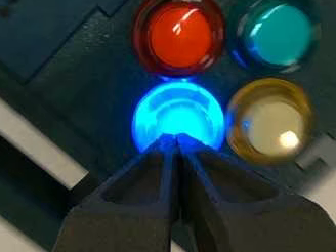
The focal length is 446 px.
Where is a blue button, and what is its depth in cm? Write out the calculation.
Pixel: (178, 118)
Endpoints: (134, 116), (223, 113)
Size in the image = √((223 − 134)² + (116 − 113)²) = 89 px
Actual size ≈ 3.1 cm
Depth = focal length × actual size ÷ size in the image = 446 × 3.1 ÷ 89 = 15.5 cm
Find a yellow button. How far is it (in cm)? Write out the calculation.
Pixel: (270, 119)
Endpoints: (267, 164), (273, 78)
Size in the image = √((273 − 267)² + (164 − 78)²) = 86 px
Actual size ≈ 3.2 cm
Depth = focal length × actual size ÷ size in the image = 446 × 3.2 ÷ 86 = 16.6 cm
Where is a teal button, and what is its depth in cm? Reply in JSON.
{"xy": [274, 29], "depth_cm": 14.6}
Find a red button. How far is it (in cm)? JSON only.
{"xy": [178, 31], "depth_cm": 14.4}
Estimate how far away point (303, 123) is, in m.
0.158
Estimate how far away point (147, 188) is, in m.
0.093
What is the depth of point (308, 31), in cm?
14.8
